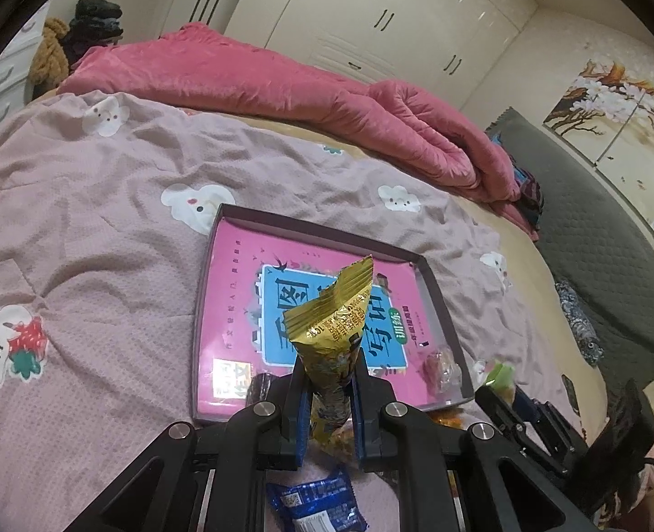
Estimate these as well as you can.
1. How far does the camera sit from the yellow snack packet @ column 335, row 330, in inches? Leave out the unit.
3.3
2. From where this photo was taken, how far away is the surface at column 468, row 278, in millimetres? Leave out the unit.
463
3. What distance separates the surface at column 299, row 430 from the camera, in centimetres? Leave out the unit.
7.0
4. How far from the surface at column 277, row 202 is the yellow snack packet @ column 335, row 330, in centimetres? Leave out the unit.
31.9
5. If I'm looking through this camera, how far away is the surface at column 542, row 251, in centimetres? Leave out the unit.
125.1
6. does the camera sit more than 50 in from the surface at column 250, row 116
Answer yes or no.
no
